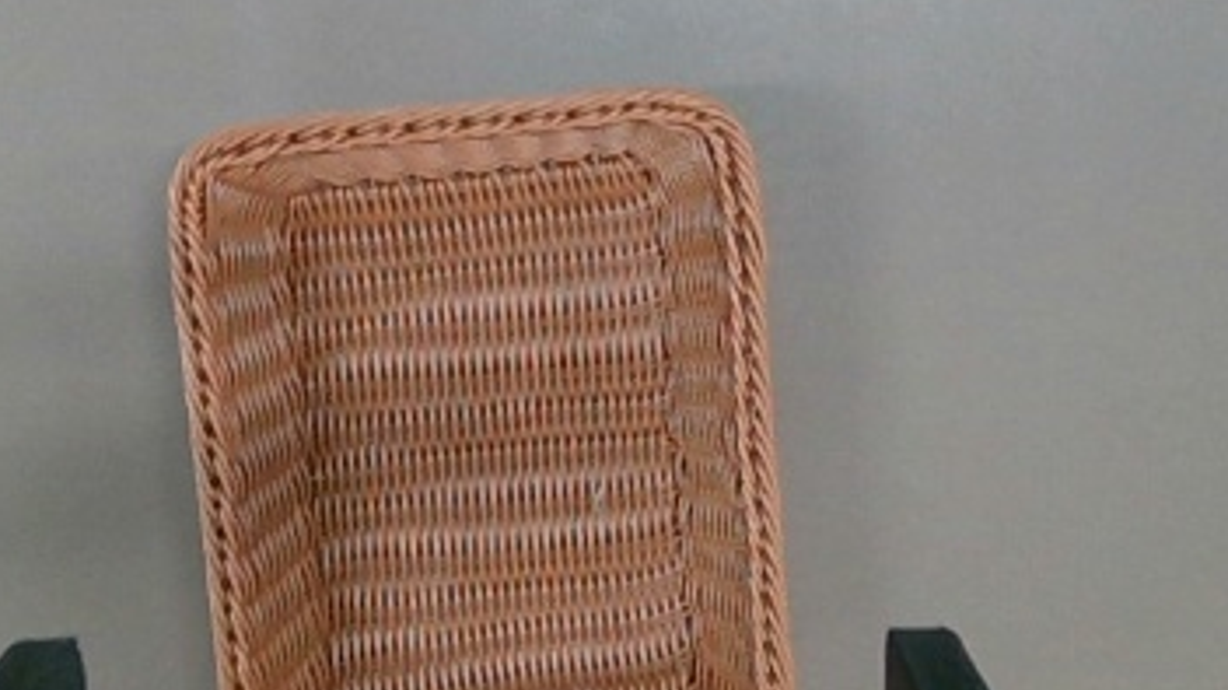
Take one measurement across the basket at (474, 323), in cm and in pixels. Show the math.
Actual size ≈ 23.5 cm
Edges: (208, 518), (770, 471)
Size in pixels = √((770 − 208)² + (518 − 471)²) = 564 px
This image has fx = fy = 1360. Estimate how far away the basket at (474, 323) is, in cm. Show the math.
Distance = focal length × actual size ÷ size in pixels = 1360 × 23.5 ÷ 564 = 56.7 cm
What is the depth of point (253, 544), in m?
0.580
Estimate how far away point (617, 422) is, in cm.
61.7
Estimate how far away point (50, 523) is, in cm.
63.2
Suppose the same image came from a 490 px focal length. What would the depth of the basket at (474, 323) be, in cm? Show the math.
Distance = focal length × actual size ÷ size in pixels = 490 × 23.5 ÷ 564 = 20.4 cm
